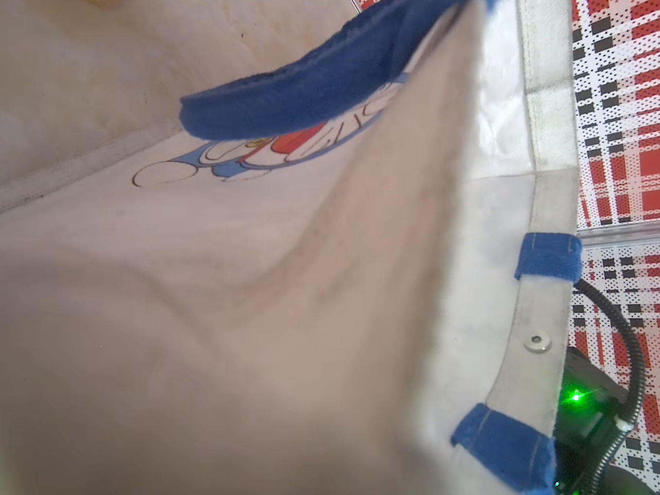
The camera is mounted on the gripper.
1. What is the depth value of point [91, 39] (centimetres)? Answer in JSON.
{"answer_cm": 22.5}
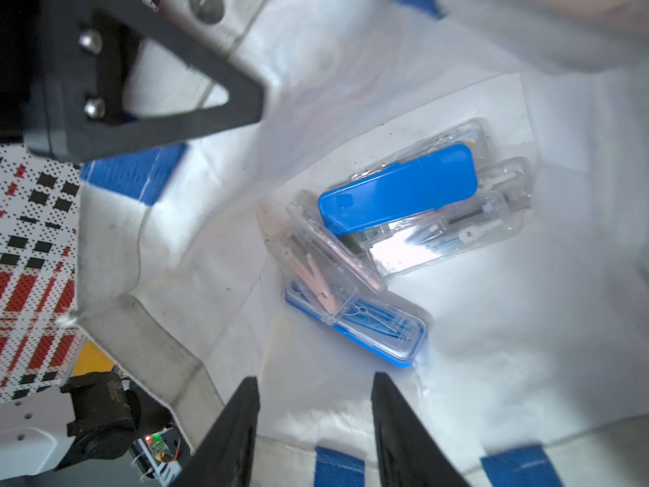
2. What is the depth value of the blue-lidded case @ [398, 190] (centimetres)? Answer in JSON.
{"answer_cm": 28.1}
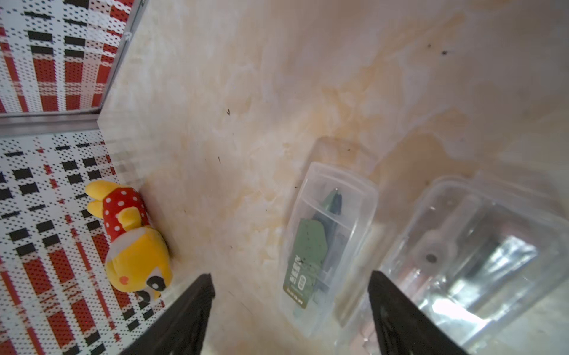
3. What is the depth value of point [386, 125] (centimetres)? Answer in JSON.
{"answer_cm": 9.9}
